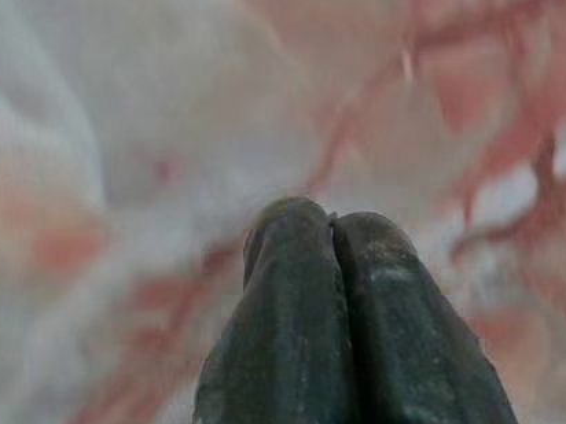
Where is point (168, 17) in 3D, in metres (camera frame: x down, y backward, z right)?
(-0.042, -0.116, -0.025)

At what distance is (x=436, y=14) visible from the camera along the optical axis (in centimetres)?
14.0

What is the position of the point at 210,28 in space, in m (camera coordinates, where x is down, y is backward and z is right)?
(-0.041, -0.120, -0.016)

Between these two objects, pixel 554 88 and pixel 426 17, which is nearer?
pixel 426 17

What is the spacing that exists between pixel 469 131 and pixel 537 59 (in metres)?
0.03

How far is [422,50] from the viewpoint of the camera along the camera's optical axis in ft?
0.47

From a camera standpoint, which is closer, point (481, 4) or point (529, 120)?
point (481, 4)

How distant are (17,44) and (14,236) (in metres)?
0.04

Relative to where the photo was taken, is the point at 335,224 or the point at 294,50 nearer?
the point at 335,224

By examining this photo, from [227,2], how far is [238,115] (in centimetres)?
2.7

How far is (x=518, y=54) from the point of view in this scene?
6.13 inches

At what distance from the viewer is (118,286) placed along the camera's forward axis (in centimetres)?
14.6

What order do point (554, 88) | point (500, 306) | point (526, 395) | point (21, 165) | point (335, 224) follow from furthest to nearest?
point (526, 395) → point (500, 306) → point (554, 88) → point (21, 165) → point (335, 224)

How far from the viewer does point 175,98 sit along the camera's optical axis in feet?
0.41

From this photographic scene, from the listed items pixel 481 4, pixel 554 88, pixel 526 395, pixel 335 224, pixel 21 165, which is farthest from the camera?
pixel 526 395

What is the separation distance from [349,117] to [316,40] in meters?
0.02

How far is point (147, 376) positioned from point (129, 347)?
0.01m

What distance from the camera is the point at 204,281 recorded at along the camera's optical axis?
15.7 centimetres

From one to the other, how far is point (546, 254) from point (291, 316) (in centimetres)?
18.2

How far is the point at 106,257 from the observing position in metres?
0.14

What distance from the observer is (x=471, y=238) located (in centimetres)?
19.1

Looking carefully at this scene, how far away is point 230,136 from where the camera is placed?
0.446 ft

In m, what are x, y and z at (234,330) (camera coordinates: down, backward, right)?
(0.014, -0.064, -0.006)
